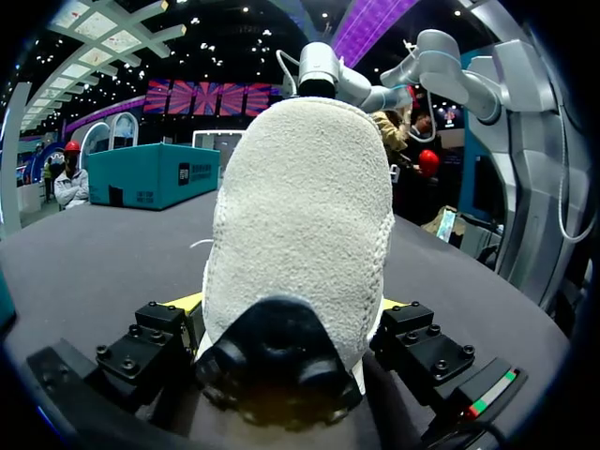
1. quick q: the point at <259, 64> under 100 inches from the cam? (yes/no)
no
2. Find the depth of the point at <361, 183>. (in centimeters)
approximately 5.0 centimeters
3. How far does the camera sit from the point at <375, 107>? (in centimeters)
approximately 58.5 centimeters
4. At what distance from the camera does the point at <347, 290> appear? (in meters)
approximately 0.047 meters
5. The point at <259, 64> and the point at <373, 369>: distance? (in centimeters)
approximately 633.2 centimeters
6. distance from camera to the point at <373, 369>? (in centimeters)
approximately 8.6 centimeters
